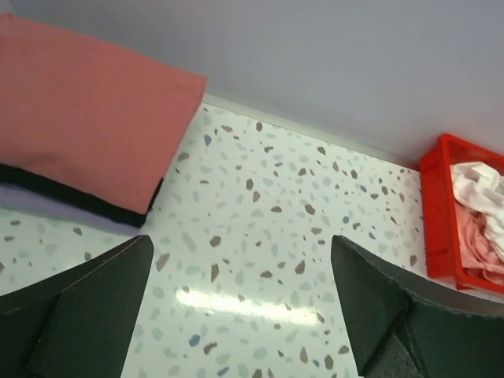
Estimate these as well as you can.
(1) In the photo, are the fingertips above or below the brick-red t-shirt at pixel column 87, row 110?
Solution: In the photo, the fingertips are below the brick-red t-shirt at pixel column 87, row 110.
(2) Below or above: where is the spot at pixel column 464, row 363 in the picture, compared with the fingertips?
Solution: In the picture, the spot at pixel column 464, row 363 is below the fingertips.
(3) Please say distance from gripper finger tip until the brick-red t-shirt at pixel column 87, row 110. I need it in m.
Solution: About 0.319 metres from the brick-red t-shirt.
